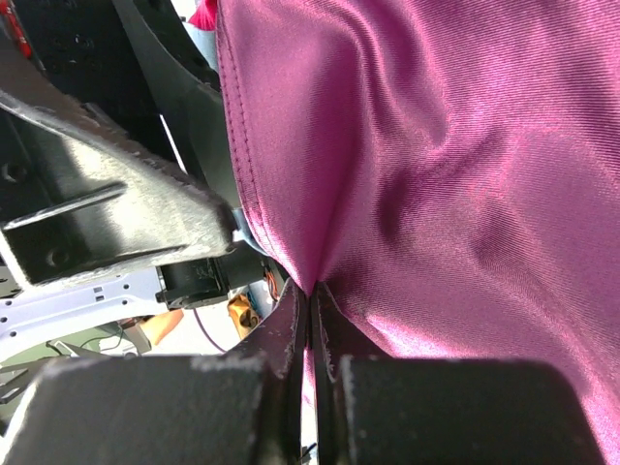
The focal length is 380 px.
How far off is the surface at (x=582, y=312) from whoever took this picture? 100 mm
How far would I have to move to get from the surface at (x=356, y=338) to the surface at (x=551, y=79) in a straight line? 80 mm
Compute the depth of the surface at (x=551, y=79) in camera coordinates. 94 mm
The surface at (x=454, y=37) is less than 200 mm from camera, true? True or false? true
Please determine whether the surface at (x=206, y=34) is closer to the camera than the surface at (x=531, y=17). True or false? false
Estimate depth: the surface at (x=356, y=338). 86 mm
